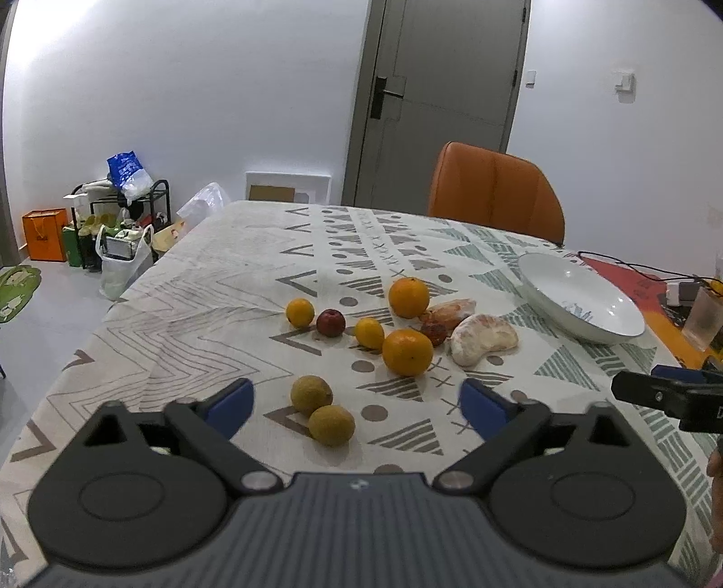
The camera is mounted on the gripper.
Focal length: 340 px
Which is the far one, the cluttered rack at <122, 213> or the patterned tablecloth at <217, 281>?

The cluttered rack

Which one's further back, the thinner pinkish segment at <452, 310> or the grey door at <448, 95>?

The grey door

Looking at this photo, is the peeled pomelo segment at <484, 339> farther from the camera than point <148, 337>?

Yes

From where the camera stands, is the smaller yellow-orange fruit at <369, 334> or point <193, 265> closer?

The smaller yellow-orange fruit at <369, 334>

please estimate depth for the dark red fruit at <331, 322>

~11.1 inches

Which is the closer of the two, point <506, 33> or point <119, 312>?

Point <119, 312>

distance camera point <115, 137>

~54.8 inches

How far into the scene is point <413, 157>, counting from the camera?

~65.9 inches

